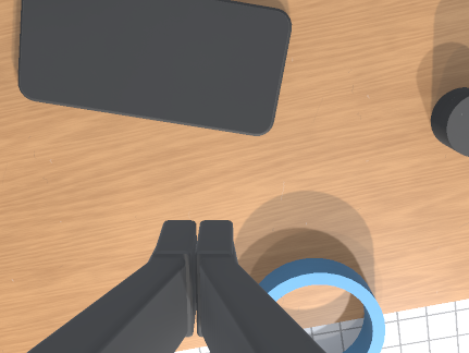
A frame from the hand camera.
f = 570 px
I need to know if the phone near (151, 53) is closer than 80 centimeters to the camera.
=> yes
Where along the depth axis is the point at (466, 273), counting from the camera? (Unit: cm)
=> 39.7 centimeters
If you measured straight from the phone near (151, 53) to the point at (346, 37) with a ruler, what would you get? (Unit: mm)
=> 119 millimeters
